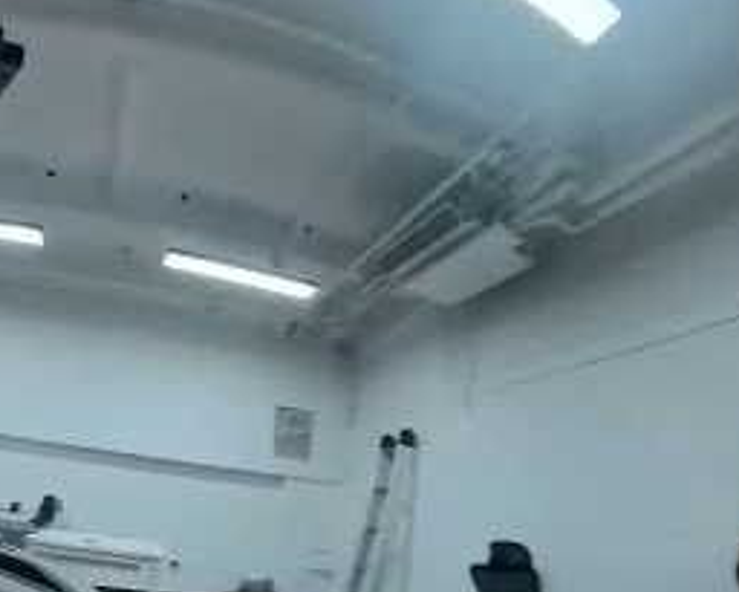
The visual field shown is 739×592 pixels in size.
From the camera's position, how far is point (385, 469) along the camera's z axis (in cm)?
441.1

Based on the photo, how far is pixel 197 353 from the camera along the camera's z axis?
482.2 cm

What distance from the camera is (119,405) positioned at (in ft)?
13.085

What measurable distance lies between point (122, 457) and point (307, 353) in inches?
108.59

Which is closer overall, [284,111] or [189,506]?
[284,111]

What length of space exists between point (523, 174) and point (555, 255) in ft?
2.537

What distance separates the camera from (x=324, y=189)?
3.429m

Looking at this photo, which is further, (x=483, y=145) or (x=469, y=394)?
(x=469, y=394)

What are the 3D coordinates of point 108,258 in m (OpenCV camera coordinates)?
(-2.379, -0.487, 3.717)

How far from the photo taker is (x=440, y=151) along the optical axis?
3.229 metres

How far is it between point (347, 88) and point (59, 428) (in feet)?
12.923

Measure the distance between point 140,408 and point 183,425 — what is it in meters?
0.531

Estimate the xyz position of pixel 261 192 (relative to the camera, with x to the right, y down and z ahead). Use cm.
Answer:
(-77.5, -81.1, 338.0)

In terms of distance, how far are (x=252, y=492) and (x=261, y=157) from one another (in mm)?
3505

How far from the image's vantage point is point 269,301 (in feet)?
15.169

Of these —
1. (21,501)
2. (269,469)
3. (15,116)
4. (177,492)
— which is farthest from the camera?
(269,469)

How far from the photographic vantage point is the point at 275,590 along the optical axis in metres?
4.044

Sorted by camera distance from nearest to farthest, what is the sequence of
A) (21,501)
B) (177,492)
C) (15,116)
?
(15,116) < (21,501) < (177,492)

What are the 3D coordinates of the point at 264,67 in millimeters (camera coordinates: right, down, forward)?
(-523, -1368, 2578)

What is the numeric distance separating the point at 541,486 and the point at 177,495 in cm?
346.2

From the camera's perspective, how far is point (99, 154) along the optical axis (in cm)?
281.0

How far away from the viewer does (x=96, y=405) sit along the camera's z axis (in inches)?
150.76

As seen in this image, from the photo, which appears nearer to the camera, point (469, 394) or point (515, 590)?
point (515, 590)
